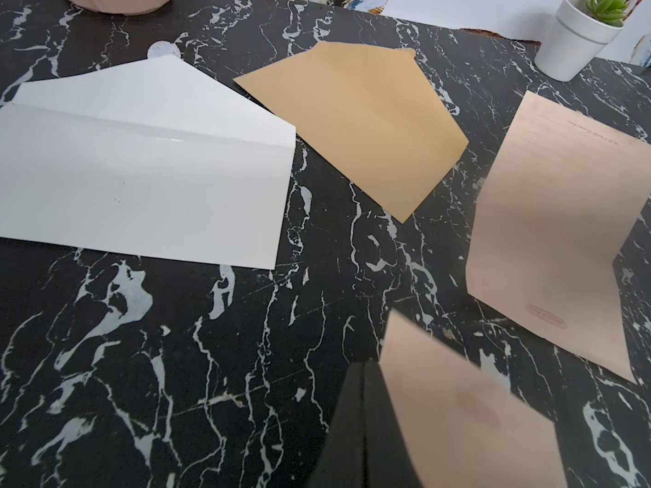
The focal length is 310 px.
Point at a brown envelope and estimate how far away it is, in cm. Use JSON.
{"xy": [355, 95], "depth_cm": 33.8}
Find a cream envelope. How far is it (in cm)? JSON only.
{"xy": [129, 158], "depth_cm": 23.1}
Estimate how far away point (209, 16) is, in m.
0.364
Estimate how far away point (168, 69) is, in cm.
25.4
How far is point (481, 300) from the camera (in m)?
0.235
